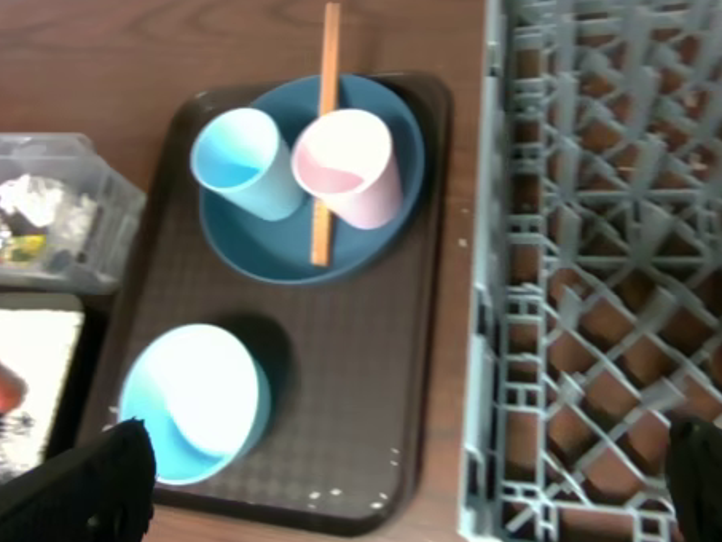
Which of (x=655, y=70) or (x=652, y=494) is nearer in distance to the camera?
(x=652, y=494)

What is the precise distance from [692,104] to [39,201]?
0.612 metres

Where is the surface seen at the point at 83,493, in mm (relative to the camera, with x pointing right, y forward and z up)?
(-41, 79, -33)

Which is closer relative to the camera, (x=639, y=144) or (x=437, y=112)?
(x=639, y=144)

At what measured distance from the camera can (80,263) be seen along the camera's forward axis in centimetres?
47.9

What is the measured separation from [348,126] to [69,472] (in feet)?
1.185

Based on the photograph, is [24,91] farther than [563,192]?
Yes

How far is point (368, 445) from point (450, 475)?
6.5cm

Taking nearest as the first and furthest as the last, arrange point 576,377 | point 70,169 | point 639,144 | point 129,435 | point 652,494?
1. point 129,435
2. point 652,494
3. point 576,377
4. point 639,144
5. point 70,169

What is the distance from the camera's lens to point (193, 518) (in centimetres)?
42.4

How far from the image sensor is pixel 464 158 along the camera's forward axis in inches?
18.03

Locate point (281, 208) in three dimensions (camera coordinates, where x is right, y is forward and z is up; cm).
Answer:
(-6.9, 46.4, 5.6)

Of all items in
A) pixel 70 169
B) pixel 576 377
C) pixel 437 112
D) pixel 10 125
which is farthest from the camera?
pixel 10 125

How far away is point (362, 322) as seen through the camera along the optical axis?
17.07 inches

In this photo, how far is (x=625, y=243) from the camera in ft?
1.237

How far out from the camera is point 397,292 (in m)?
0.433

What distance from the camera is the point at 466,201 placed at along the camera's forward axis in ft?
1.455

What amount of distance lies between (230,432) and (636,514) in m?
0.307

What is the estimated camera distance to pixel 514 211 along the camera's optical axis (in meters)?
0.422

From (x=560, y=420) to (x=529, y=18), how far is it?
1.175 feet

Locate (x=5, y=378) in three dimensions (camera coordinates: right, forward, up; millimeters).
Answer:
(-340, 519, -104)

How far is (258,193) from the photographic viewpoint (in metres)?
0.425

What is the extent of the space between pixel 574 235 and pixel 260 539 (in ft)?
1.104
